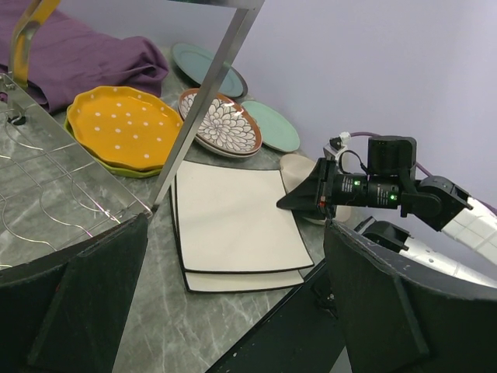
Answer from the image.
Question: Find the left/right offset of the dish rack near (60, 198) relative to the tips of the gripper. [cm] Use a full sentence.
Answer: Compared with the fingertips, the dish rack near (60, 198) sits off to the side by 25.4 cm to the left.

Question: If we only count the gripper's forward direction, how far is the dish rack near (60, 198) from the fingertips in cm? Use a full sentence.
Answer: Only counting the approach direction, the dish rack near (60, 198) is forward of the fingertip plane by 17.0 cm.

